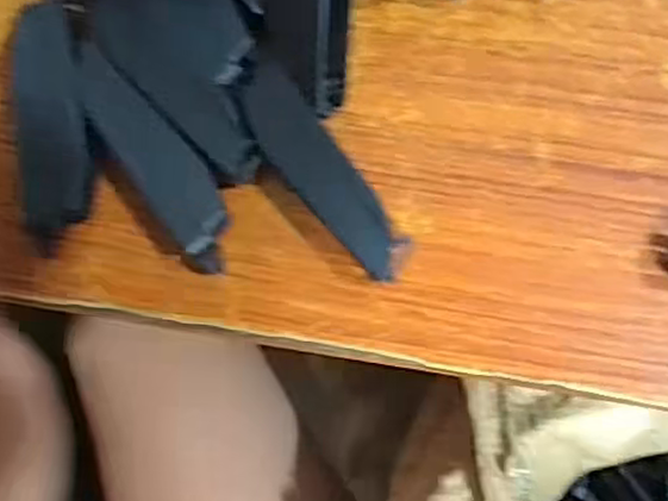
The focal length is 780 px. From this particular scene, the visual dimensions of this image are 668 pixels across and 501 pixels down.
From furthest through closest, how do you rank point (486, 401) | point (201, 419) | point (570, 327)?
point (201, 419)
point (486, 401)
point (570, 327)

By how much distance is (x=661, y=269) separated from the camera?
22.2cm

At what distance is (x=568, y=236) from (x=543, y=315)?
24 mm

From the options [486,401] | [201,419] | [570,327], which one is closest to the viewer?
[570,327]

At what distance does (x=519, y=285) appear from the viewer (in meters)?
0.221

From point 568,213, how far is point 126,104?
12.8cm

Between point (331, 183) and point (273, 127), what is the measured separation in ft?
0.073

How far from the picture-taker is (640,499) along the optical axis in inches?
19.88

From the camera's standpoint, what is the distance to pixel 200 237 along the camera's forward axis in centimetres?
21.3

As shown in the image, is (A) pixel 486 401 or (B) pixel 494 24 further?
(A) pixel 486 401

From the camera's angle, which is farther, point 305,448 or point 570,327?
point 305,448

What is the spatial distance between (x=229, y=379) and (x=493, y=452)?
0.450ft

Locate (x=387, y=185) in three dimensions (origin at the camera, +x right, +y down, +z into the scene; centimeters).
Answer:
(1.5, -1.9, 22.8)

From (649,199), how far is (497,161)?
44mm

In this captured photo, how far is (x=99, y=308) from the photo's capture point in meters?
0.230

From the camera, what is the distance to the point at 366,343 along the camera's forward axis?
0.224 m

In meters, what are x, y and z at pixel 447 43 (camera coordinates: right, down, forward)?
(0.033, -0.061, 0.231)

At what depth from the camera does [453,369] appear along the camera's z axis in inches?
8.74

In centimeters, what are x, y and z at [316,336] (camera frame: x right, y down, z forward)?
(-0.5, 2.5, 22.6)

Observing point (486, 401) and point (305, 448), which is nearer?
point (486, 401)

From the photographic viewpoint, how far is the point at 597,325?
0.220m

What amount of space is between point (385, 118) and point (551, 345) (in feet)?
0.265

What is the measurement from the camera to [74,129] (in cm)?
21.9
